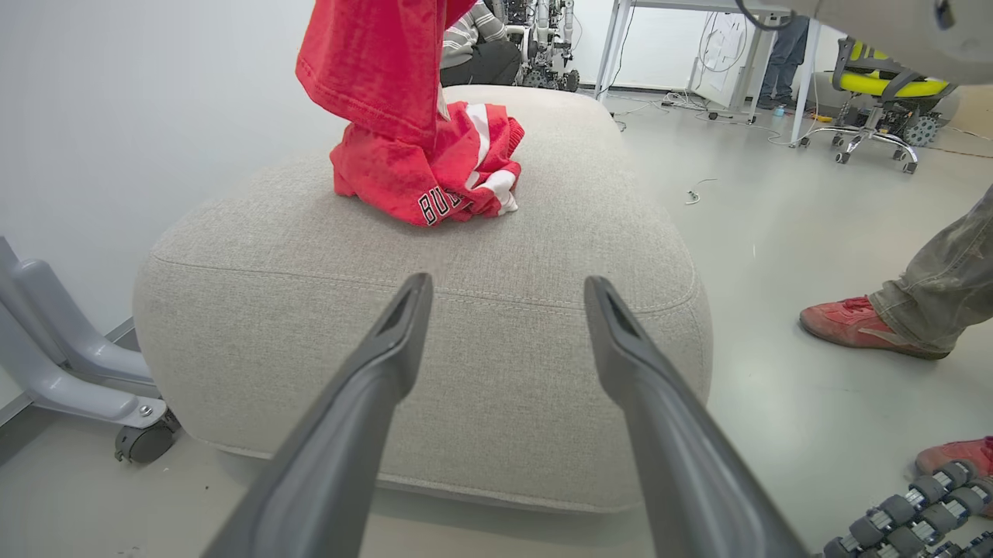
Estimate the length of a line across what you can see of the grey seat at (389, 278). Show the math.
Real span: about 49.2 cm
Opposite edges: (153, 248), (710, 321)
Apparent span = sqrt((710 - 153)^2 + (321 - 248)^2) = 562 px
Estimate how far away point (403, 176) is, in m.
0.305
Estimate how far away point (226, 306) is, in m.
0.311
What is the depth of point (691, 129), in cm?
232.8
